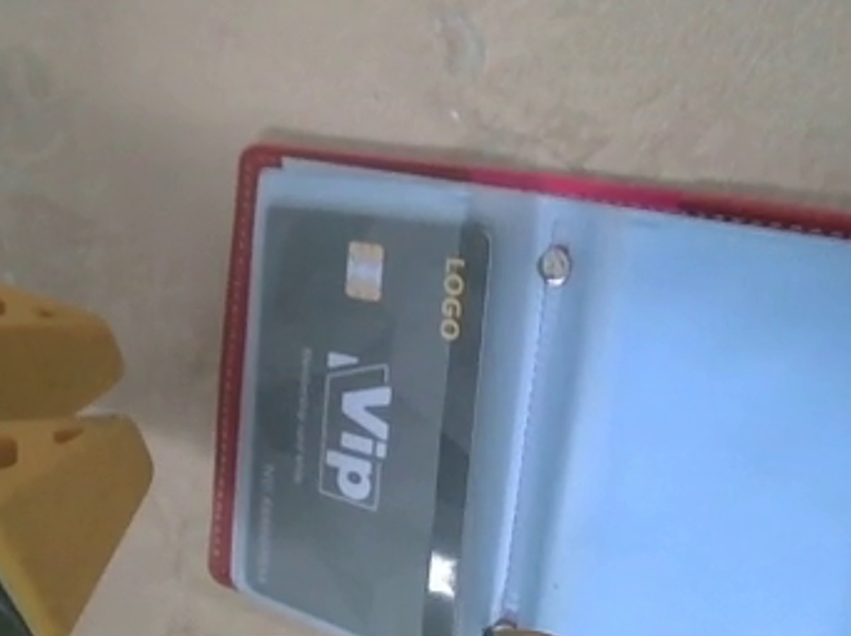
Question: What distance separates the dark credit card from the camera in centimeters? Leave out the unit.
Answer: 19.8

Question: How long would the dark credit card be if I held it up to a ruler in centimeters? Leave out the unit.
Answer: 8.7

